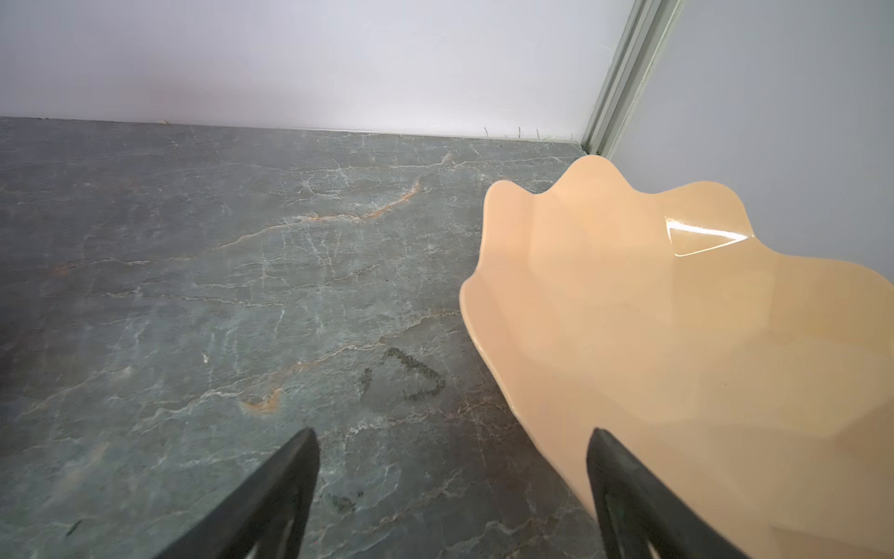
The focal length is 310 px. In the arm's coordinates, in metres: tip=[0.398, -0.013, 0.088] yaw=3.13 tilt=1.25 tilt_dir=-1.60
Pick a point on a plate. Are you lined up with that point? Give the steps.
Plate: pixel (678, 339)
Going straight down, the gripper lands at: (437, 505)
Offset right in the picture ≈ 0.163 m
Offset up in the picture ≈ 0.089 m
Picture right, in the arm's axes = (cos(yaw), sin(yaw)) = (cos(3.13), sin(3.13)) = (-1.000, 0.012)
Picture up, in the arm's axes = (-sin(yaw), cos(yaw)) = (-0.012, -1.000)
Move = offset right × picture right + offset up × picture up = 0.163 × (-1.000, 0.012) + 0.089 × (-0.012, -1.000) = (-0.164, -0.087) m
New position = tip + move = (0.398, -0.013) + (-0.164, -0.087) = (0.234, -0.100) m
Distance to move = √((-0.164)² + (-0.087)²) = 0.186 m
Lined up (within 0.02 m)? 0.186 ≥ 0.02, so no
